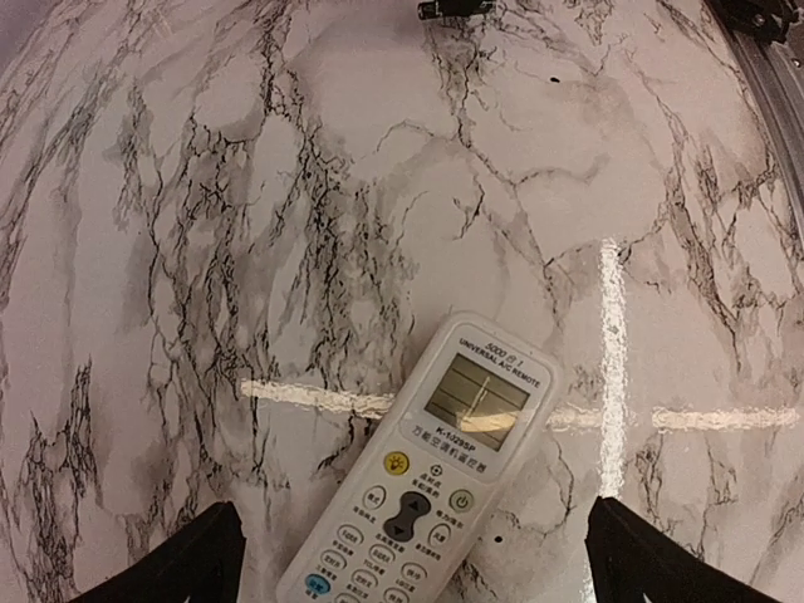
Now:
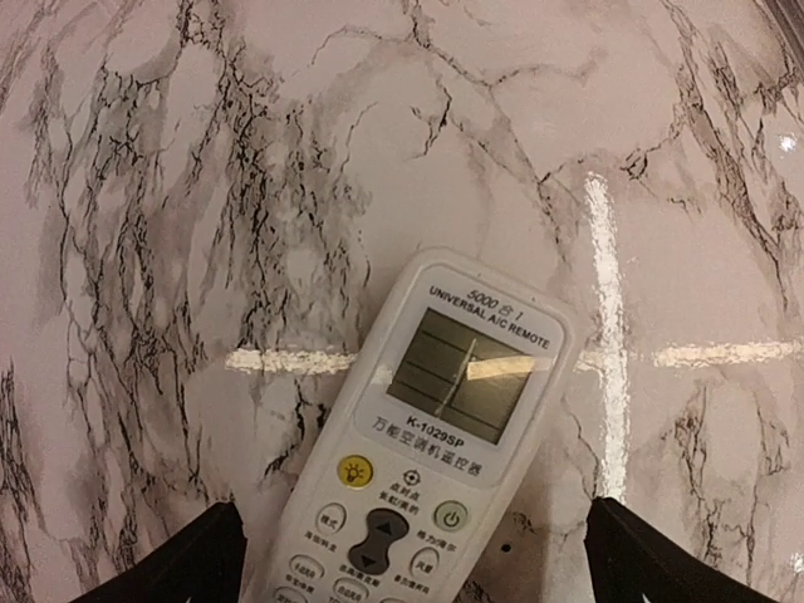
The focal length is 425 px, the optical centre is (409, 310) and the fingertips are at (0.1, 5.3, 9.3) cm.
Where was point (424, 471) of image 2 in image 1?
[446, 466]
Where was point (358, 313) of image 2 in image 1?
[403, 353]
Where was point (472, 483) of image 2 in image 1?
[479, 477]
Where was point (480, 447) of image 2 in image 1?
[486, 453]
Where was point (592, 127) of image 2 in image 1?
[590, 222]
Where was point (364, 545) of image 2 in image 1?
[397, 519]
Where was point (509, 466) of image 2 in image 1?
[505, 467]
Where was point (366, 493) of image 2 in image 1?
[402, 479]
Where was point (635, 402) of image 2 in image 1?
[605, 436]
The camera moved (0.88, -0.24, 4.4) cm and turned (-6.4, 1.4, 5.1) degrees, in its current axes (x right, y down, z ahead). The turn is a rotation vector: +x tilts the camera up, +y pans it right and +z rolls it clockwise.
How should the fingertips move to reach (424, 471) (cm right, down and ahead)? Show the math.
Match in image 1: (446, 466)
Lens distortion: small
Without the rotation = (446, 466) rotated by (6.4, -1.4, -5.1) degrees = (446, 411)
Shift in y = 411 − 471 = -60 px
Pixels from centre = 411 − 310 = 101 px
Depth = (focal length × move down − pixels from centre × move ahead) / shift = (425 × (-0.24) − 101 × 4.4) / (-60) = (-102 − 444.4) / (-60) = -546.4 / (-60) = 9.1 cm
Right of the camera ≈ 0.3 cm
Down from the camera ≈ 3.6 cm
From the fingertips = (right, down, depth) − fingertips = (0.3, 3.6, 9.1) − (0.1, 5.3, 9.3) = (0.2, -1.7, -0.2) cm
Between the fingers? maybe
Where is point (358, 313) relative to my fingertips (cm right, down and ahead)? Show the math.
Match in image 1: (403, 353)
Lens distortion: small
Without the rotation = (403, 353) rotated by (6.4, -1.4, -5.1) degrees = (394, 306)
Shift in x = 394 − 358 = 36 px
Pixels from centre = 394 − 409 = -15 px
Depth = (focal length × move right − pixels from centre × move ahead) / shift = (425 × 0.88 − (-15) × 4.4) / 36 = (374 − (-66)) / 36 = 440 / 36 = 12.2 cm
Right of the camera = (x − centre x) × depth / focal length = (358 − 409) × 12.2 / 425 = -1.5 cm
Down from the camera = (y − centre y) × depth / focal length = (313 − 310) × 12.2 / 425 = 0.1 cm
From the fingertips = (right, down, depth) − fingertips = (-1.5, 0.1, 12.2) − (0.1, 5.3, 9.3) = (-1.6, -5.2, 2.9) cm
Between the fingers? no
